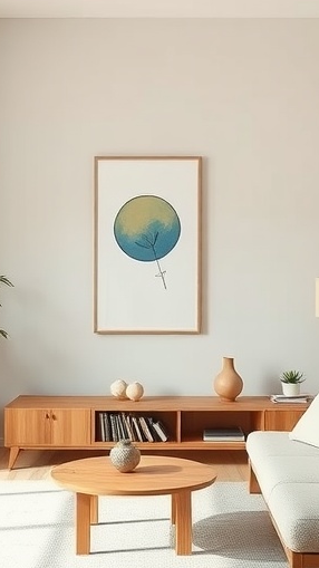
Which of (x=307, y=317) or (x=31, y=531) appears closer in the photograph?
(x=31, y=531)

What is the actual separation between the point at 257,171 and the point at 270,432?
2.06m

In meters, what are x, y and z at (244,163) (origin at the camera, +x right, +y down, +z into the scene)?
(0.58, -0.82, 6.50)

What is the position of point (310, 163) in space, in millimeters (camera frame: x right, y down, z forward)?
(1032, -823, 6503)

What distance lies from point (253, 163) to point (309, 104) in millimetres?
552

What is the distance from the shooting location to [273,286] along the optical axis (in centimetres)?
650

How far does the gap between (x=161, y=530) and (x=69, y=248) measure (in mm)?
2572

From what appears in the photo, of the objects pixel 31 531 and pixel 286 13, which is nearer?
pixel 31 531

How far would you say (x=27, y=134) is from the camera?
651 cm

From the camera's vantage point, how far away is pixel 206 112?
256 inches

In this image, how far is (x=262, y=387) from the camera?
6.49 m

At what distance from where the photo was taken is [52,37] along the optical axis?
649 cm

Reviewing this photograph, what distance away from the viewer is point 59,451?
638 centimetres

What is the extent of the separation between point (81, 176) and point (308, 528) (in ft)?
12.4

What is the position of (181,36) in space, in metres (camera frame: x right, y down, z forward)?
(0.15, -1.70, 6.50)

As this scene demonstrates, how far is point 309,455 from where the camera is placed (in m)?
4.34

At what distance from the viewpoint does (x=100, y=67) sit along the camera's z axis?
6488mm

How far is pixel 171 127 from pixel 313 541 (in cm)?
382

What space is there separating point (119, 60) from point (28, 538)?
349 centimetres

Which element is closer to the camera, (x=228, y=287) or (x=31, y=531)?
(x=31, y=531)

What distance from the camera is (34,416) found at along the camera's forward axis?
5884 mm
